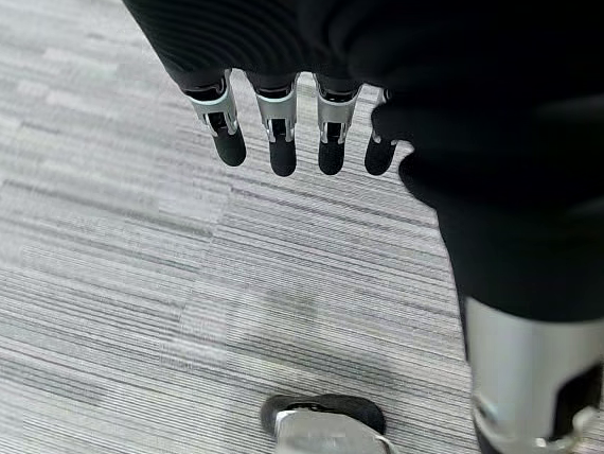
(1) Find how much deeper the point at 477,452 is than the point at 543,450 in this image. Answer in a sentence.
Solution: The depth of the point at 477,452 exceeds that of the point at 543,450 by 41.0 cm.
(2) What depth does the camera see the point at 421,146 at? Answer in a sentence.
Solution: The camera is separated from the point at 421,146 by 6.6 cm.
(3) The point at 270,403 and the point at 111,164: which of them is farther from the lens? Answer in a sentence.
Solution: From the camera's viewpoint, the farther of the point at 270,403 and the point at 111,164 is the point at 111,164.
